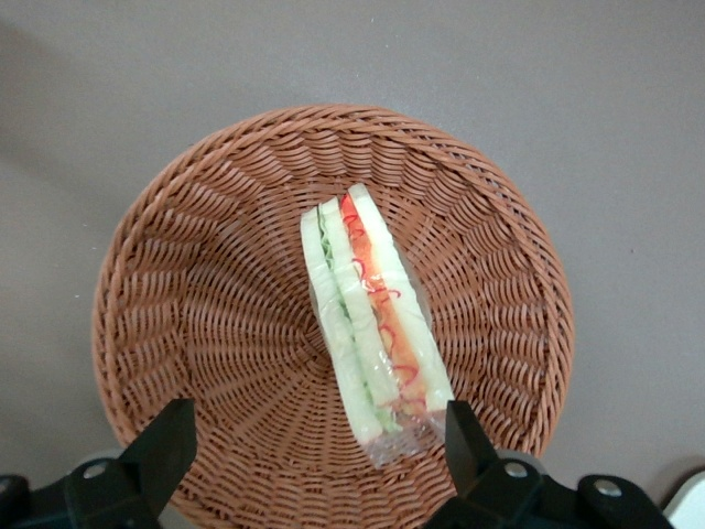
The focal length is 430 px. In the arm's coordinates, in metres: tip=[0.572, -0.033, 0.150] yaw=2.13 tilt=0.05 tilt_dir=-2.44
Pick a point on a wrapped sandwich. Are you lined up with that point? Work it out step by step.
Wrapped sandwich: pixel (371, 331)
Going straight down, the gripper lands at: (329, 373)
Error right in the picture ~ 0.020 m
Error up in the picture ~ 0.018 m
Picture right, in the arm's axes = (cos(yaw), sin(yaw)) = (cos(2.13), sin(2.13)) = (-0.531, 0.848)
Picture up, in the arm's axes = (-sin(yaw), cos(yaw)) = (-0.848, -0.531)
Move = error right * picture right + error up * picture up = 0.020 * (-0.531, 0.848) + 0.018 * (-0.848, -0.531) = (-0.026, 0.007) m
New position = tip + move = (0.572, -0.033) + (-0.026, 0.007) = (0.546, -0.026) m
Distance to move = sqrt((-0.026)**2 + 0.007**2) = 0.027 m
Lined up (within 0.02 m)? 0.027 >= 0.02, so no
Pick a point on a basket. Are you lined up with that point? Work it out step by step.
Basket: pixel (198, 265)
Going straight down, the gripper lands at: (329, 373)
Error right in the picture ~ -0.096 m
Error up in the picture ~ 0.042 m
Picture right, in the arm's axes = (cos(yaw), sin(yaw)) = (cos(2.13), sin(2.13)) = (-0.531, 0.848)
Picture up, in the arm's axes = (-sin(yaw), cos(yaw)) = (-0.848, -0.531)
Move = error right * picture right + error up * picture up = -0.096 * (-0.531, 0.848) + 0.042 * (-0.848, -0.531) = (0.015, -0.104) m
New position = tip + move = (0.572, -0.033) + (0.015, -0.104) = (0.587, -0.137) m
Distance to move = sqrt(0.015**2 + (-0.104)**2) = 0.105 m
Lined up (within 0.02 m)? 0.105 >= 0.02, so no
